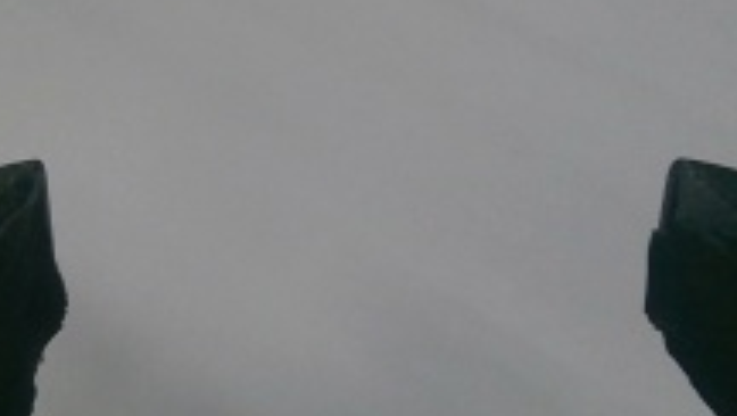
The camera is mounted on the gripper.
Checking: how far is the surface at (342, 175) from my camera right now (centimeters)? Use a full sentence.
The surface at (342, 175) has a depth from the camera of 19.3 cm.
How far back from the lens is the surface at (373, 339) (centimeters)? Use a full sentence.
The distance from the camera to the surface at (373, 339) is 16.4 cm.
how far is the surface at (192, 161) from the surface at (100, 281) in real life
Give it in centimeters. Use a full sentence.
The segment joining the surface at (100, 281) and the surface at (192, 161) has a length of 4.1 cm.
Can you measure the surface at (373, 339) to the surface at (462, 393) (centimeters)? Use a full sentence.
The real-world distance between the surface at (373, 339) and the surface at (462, 393) is approximately 2.1 cm.
